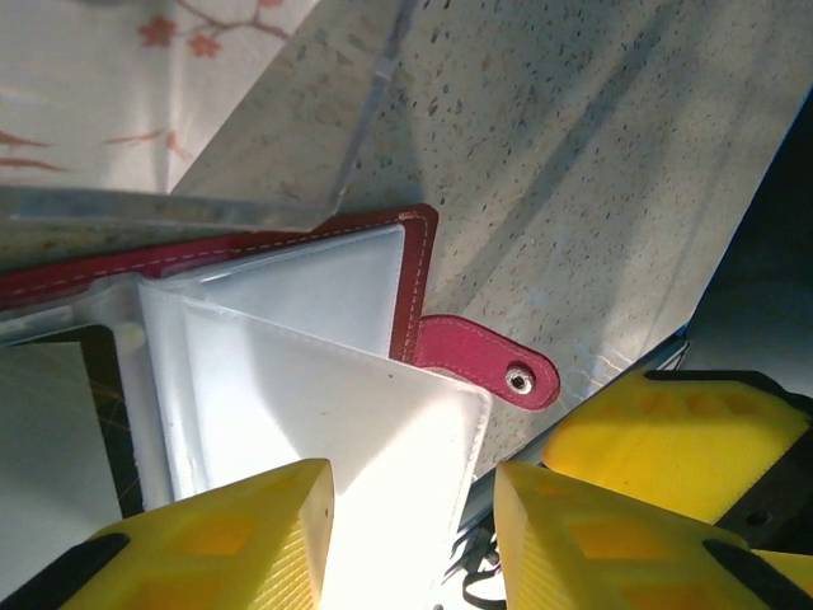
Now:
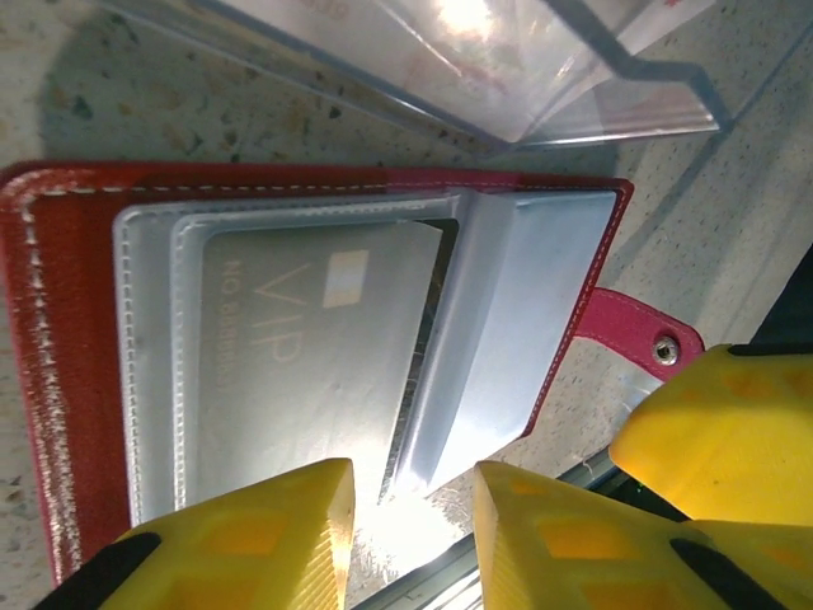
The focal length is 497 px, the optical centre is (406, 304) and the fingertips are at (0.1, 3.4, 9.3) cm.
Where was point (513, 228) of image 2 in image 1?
[212, 307]
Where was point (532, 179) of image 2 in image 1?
[257, 239]
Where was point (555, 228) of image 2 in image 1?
[306, 285]
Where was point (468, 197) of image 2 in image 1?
[132, 286]
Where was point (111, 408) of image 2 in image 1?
out of view
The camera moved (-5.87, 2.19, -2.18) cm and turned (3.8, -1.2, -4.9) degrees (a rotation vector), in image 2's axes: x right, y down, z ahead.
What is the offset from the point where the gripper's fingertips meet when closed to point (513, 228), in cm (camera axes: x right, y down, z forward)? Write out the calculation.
Same point in image 1: (212, 307)
Lens distortion: small
Without the rotation = (212, 307) rotated by (-3.8, 1.2, 4.9) degrees = (223, 324)
Parallax in x = 223 - 513 = -290 px
Pixels from centre = 223 - 406 = -183 px
Depth = (focal length * move right - pixels from centre * move ahead) / parallax = (497 * (-5.87) - (-183) * (-2.18)) / (-290) = (-2917.39 - 398.94) / (-290) = -3316.33 / (-290) = 11.4 cm
Right of the camera = (x - centre x) * depth / focal length = (513 - 406) * 11.4 / 497 = 2.5 cm
Down from the camera = (y - centre y) * depth / focal length = (228 - 304) * 11.4 / 497 = -1.7 cm
Offset = (right, down, depth) - fingertips = (2.5, -1.7, 11.4) - (0.1, 3.4, 9.3) = (2.4, -5.1, 2.1) cm
If I closed now, would that point be between the fingertips? no
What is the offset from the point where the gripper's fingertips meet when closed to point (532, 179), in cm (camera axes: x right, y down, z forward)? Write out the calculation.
Same point in image 1: (257, 239)
Lens distortion: small
Without the rotation = (257, 239) rotated by (-3.8, 1.2, 4.9) degrees = (274, 261)
Parallax in x = 274 - 532 = -258 px
Pixels from centre = 274 - 406 = -132 px
Depth = (focal length * move right - pixels from centre * move ahead) / parallax = (497 * (-5.87) - (-132) * (-2.18)) / (-258) = (-2917.39 - 287.76) / (-258) = -3205.15 / (-258) = 12.4 cm
Right of the camera = (x - centre x) * depth / focal length = (532 - 406) * 12.4 / 497 = 3.1 cm
Down from the camera = (y - centre y) * depth / focal length = (179 - 304) * 12.4 / 497 = -3.1 cm
Offset = (right, down, depth) - fingertips = (3.1, -3.1, 12.4) - (0.1, 3.4, 9.3) = (3.0, -6.5, 3.1) cm
If I closed now, would that point be between the fingertips? no
